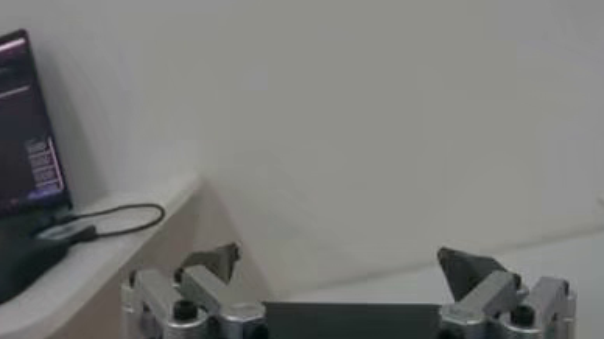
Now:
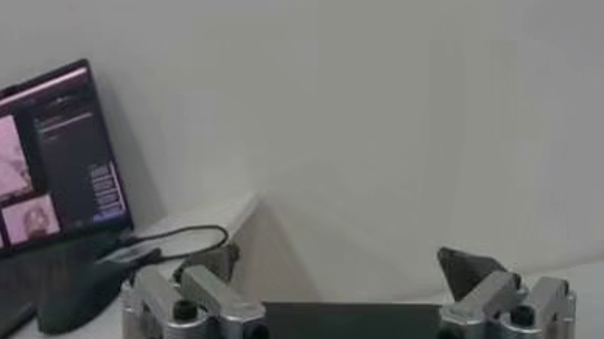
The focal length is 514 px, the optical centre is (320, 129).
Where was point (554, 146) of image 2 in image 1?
[494, 134]
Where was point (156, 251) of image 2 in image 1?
[91, 228]
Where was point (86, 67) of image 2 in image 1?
[24, 38]
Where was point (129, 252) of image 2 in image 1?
[64, 230]
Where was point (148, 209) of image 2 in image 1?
[88, 187]
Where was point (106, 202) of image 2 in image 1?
[43, 180]
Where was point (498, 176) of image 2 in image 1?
[440, 162]
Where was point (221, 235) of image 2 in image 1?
[158, 213]
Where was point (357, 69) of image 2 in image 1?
[304, 50]
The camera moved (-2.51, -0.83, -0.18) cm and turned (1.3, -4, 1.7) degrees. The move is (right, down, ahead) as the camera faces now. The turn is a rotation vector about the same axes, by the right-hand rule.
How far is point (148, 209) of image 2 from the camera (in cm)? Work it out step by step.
Match in image 1: (88, 187)
Lens distortion: small
Without the rotation = (88, 187) rotated by (-1.3, 4, -1.7) degrees = (131, 203)
Shift in x = 131 − 148 = -17 px
Pixels from centre = 131 − 320 = -189 px
Depth = (focal length × move right − pixels from centre × move ahead) / shift = (514 × (-2.51) − (-189) × (-0.18)) / (-17) = (-1290.14 − 34.02) / (-17) = -1324.16 / (-17) = 77.9 cm
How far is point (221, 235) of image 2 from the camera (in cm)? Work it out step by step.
Match in image 1: (158, 213)
Lens distortion: small
Without the rotation = (158, 213) rotated by (-1.3, 4, -1.7) degrees = (199, 227)
Shift in x = 199 − 221 = -22 px
Pixels from centre = 199 − 320 = -121 px
Depth = (focal length × move right − pixels from centre × move ahead) / shift = (514 × (-2.51) − (-121) × (-0.18)) / (-22) = (-1290.14 − 21.78) / (-22) = -1311.92 / (-22) = 59.6 cm
